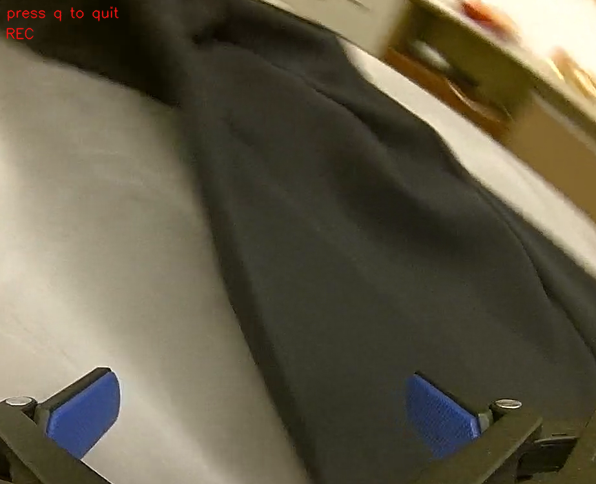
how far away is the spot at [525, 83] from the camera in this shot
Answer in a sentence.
The spot at [525, 83] has a depth from the camera of 59 inches.

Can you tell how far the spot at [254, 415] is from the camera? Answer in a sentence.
The z-distance from the camera to the spot at [254, 415] is 7 inches.

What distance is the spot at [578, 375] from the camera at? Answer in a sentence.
As far as I can tell, the spot at [578, 375] is 10 inches from the camera.

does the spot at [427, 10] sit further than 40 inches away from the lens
Yes

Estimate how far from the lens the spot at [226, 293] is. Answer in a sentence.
The camera's distance to the spot at [226, 293] comes out to 8 inches.

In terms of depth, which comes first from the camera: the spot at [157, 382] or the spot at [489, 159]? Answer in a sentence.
Between the spot at [489, 159] and the spot at [157, 382], the nearer to the camera turns out to be the spot at [157, 382].

